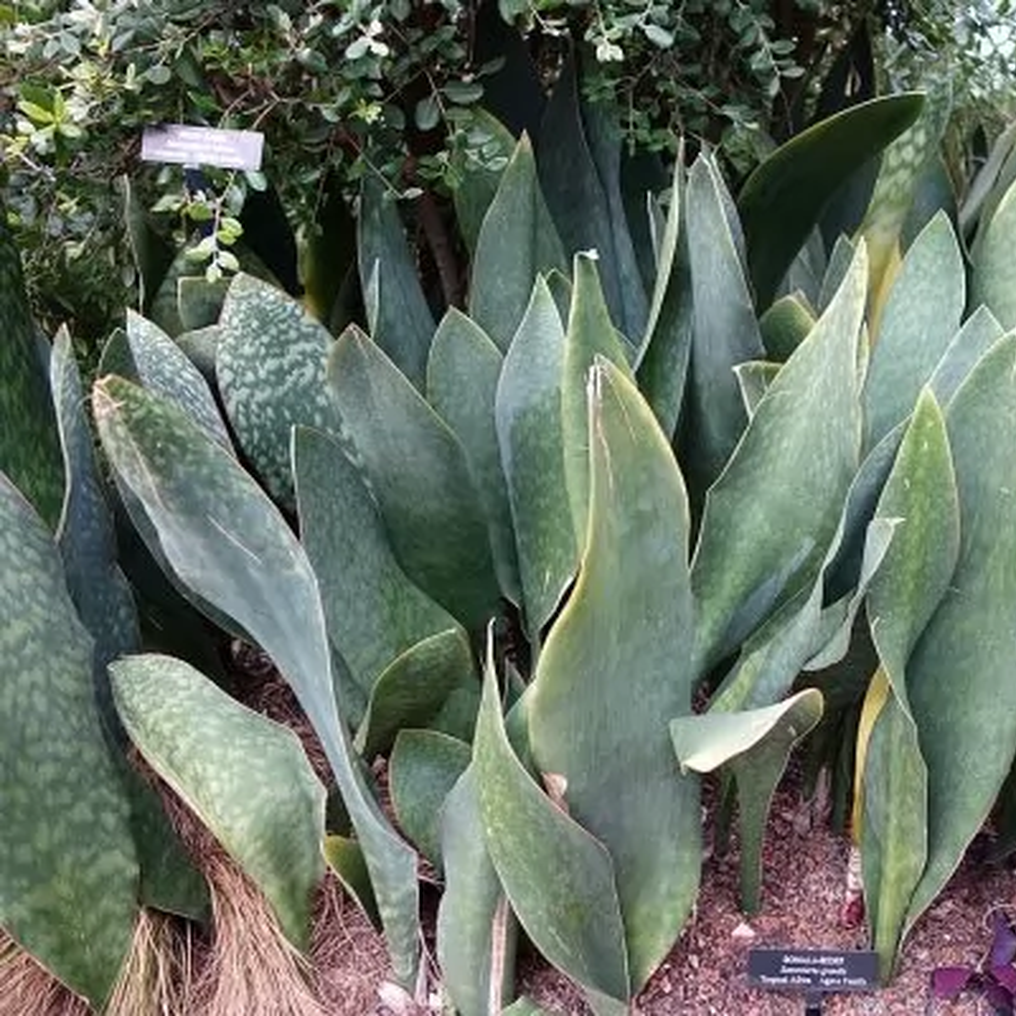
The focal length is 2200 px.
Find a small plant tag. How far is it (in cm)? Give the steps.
Position in the image: (814, 969)
Edge pixels: (748, 969), (877, 971)
Apparent span = √((877 - 748)² + (971 - 969)²) = 129 px
Real span ≈ 12.3 cm
Depth = focal length · real span / apparent span = 2200 · 12.3 / 129 = 209.8 cm
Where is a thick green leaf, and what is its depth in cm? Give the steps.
Position in the image: (626, 676)
Edge pixels: (615, 367), (631, 991)
Apparent span = √((631 - 615)² + (991 - 367)²) = 624 px
Real span ≈ 53.7 cm
Depth = focal length · real span / apparent span = 2200 · 53.7 / 624 = 189.3 cm
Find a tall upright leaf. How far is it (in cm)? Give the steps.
Position in the image: (257, 598)
Edge pixels: (120, 379), (415, 969)
Apparent span = √((415 - 120)² + (969 - 379)²) = 660 px
Real span ≈ 59.8 cm
Depth = focal length · real span / apparent span = 2200 · 59.8 / 660 = 199.3 cm
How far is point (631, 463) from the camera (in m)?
1.815
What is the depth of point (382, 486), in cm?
220.9
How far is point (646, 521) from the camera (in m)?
1.842
